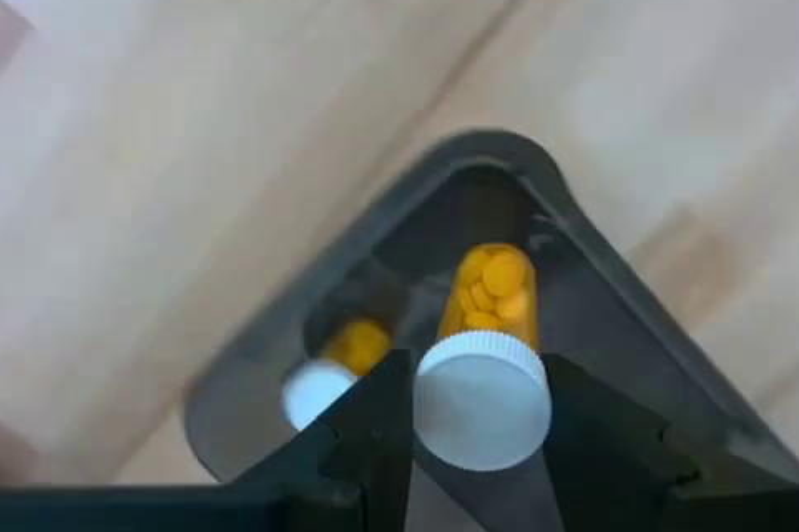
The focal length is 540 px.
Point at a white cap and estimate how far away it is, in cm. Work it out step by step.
Position in the image: (480, 394)
Endpoints: (482, 331), (482, 469)
Apparent size = 469 − 331 = 138 px
Real size ≈ 2.6 cm
Depth = focal length × real size / apparent size = 540 × 2.6 / 138 = 10.2 cm
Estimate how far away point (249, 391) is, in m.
0.253
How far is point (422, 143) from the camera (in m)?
0.218
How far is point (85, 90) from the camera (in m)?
0.223
